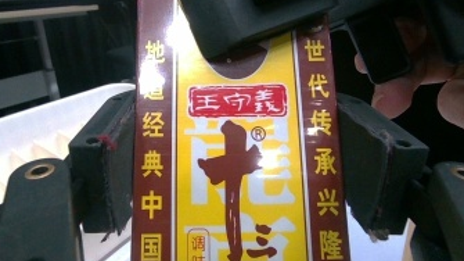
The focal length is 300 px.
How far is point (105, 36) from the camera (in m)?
2.475
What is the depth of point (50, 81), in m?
1.745
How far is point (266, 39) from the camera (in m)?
0.086
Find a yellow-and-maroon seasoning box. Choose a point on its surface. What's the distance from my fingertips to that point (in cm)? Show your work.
Where the fingertips would meet: at (230, 123), depth ≈ 11.4 cm
Yellow-and-maroon seasoning box: at (240, 204), depth ≈ 7.3 cm
Ahead = object depth - fingertip depth = 7.3 - 11.4 = -4.1 cm
Right of the fingertips ≈ -0.1 cm
Down from the fingertips ≈ 1.7 cm
Total distance = sqrt(ahead^2 + right^2 + down^2) = sqrt((-4.1)^2 + (-0.1)^2 + 1.7^2) = 4.4 cm
